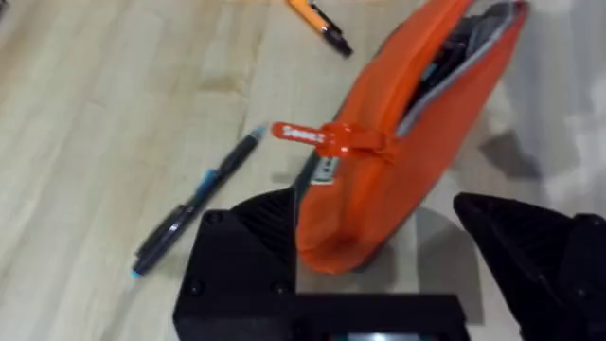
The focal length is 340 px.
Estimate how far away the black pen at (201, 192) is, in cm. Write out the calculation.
True span ≈ 14.3 cm
Edges: (131, 273), (260, 126)
Span in the image = √((260 - 131)² + (273 - 126)²) = 196 px
Depth = focal length × true span / span in the image = 340 × 14.3 / 196 = 24.8 cm
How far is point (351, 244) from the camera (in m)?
0.191
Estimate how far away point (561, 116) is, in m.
0.295
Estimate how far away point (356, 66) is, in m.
0.306
